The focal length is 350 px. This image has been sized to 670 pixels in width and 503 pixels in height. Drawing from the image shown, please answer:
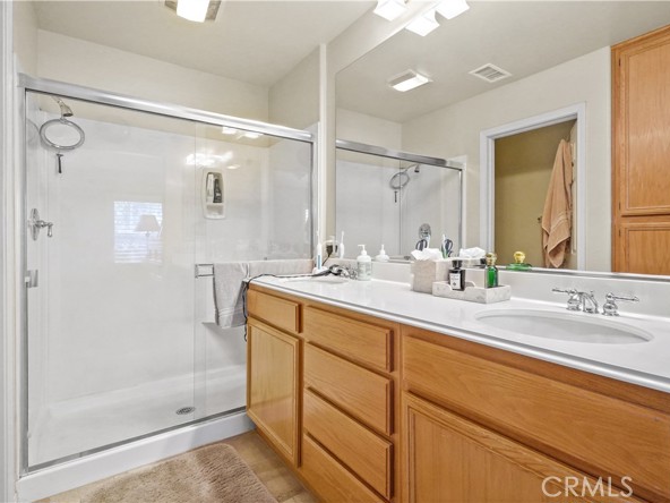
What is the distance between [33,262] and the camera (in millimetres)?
1816

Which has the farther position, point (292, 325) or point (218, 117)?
point (218, 117)

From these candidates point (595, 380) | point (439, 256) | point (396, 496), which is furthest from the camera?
point (439, 256)

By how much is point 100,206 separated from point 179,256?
57 cm

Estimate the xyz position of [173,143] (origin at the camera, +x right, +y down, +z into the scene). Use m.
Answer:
(-1.10, -0.73, 2.42)

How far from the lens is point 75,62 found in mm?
2248

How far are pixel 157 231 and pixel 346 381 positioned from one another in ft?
6.24

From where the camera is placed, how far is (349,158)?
85.4 inches

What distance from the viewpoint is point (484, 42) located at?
4.76 feet

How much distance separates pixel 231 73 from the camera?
107 inches

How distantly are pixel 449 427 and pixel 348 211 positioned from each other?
59.6 inches

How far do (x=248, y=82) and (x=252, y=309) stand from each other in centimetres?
195

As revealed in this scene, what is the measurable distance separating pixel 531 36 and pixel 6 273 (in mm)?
1717

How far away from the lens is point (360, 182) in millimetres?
2113

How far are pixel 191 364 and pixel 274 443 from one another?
116 centimetres

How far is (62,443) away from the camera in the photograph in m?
1.75

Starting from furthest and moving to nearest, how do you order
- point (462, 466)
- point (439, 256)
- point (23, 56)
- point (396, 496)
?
point (23, 56), point (439, 256), point (396, 496), point (462, 466)

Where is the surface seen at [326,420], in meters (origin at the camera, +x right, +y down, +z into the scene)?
(-0.03, 0.60, 1.27)

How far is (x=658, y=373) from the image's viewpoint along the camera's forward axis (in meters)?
0.54

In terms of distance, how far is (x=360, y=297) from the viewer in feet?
4.18

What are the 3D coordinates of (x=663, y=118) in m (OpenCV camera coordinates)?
(0.90, -0.36, 0.96)

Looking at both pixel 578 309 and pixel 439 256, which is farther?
pixel 439 256

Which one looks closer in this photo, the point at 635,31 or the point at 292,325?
the point at 635,31
